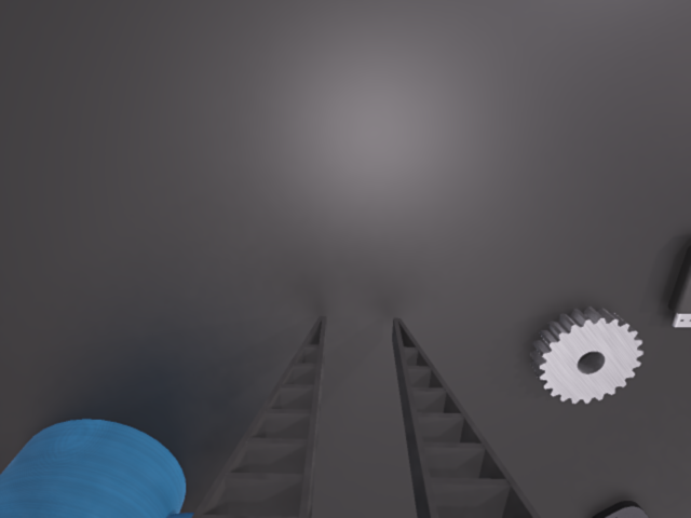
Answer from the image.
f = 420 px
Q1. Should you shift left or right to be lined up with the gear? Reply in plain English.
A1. Relative to the gripper, the gear is on the right.

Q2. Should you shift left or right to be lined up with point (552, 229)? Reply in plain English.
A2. Relative to the gripper, point (552, 229) is on the right.

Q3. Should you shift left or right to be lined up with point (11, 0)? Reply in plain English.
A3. Relative to the gripper, point (11, 0) is on the left.

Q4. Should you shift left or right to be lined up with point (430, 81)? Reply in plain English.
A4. Relative to the gripper, point (430, 81) is on the right.

